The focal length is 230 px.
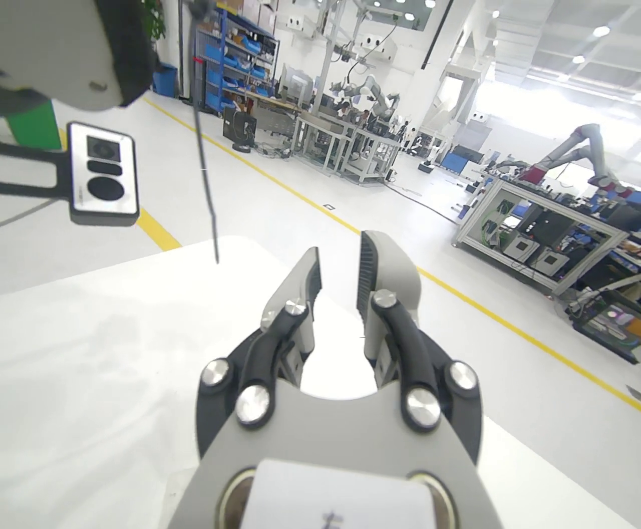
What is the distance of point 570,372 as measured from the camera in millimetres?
1556

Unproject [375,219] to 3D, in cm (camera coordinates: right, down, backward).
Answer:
(45.4, -35.7, -282.9)

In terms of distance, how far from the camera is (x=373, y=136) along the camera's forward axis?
3.563m

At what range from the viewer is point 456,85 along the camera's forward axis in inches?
228.65

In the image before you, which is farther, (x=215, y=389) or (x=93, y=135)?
(x=93, y=135)

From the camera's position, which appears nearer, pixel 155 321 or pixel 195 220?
pixel 155 321

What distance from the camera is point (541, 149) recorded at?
512.5cm

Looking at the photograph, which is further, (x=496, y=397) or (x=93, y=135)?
(x=496, y=397)

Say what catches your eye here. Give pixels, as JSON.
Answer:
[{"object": "zip tie", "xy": [205, 170]}]

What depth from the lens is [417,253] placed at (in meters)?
2.402

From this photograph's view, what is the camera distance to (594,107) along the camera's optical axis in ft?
15.335

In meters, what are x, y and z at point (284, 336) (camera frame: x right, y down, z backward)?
(-0.019, 0.031, -0.078)

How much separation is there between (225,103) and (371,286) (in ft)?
16.738

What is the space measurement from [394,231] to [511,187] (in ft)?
4.595

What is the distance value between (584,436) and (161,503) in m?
1.897

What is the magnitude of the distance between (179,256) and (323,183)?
119.36 inches

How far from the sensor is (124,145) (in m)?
0.164

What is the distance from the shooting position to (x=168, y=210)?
1.575 metres
